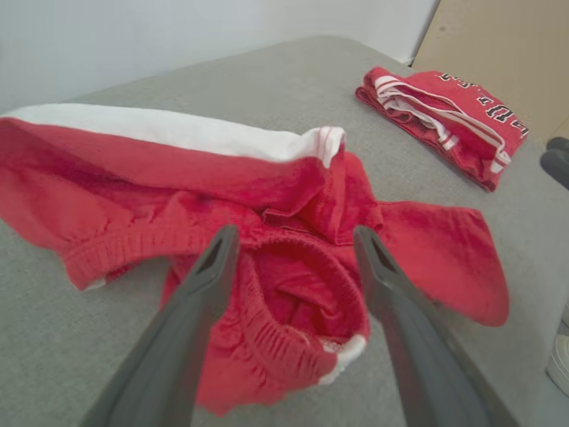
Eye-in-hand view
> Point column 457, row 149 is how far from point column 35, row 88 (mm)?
About 569 mm.
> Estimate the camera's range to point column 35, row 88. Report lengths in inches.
About 16.2 in.
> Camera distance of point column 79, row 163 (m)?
About 0.155 m.
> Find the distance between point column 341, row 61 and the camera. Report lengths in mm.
About 476 mm.
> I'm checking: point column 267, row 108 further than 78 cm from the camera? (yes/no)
No.
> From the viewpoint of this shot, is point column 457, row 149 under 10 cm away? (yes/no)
No.
